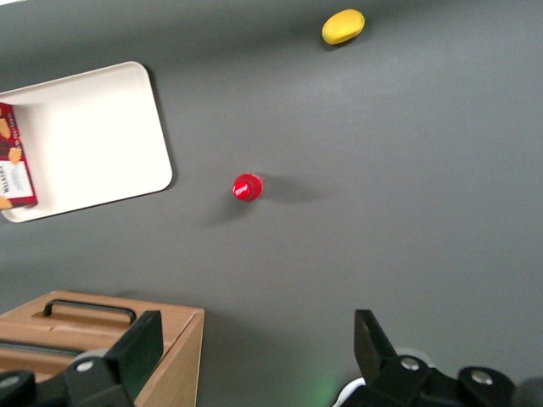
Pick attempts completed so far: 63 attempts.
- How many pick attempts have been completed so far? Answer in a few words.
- 63 attempts
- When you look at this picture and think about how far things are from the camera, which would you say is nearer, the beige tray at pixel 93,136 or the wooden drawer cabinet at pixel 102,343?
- The wooden drawer cabinet
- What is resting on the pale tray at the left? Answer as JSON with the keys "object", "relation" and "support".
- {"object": "red box", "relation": "on", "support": "pale tray"}
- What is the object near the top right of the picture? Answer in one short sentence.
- It is a yellow, oval object that looks like a lemon or a similar fruit.
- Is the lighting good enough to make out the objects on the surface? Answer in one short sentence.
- Yes, the light is good enough to see the objects clearly, with soft shadows beside them.
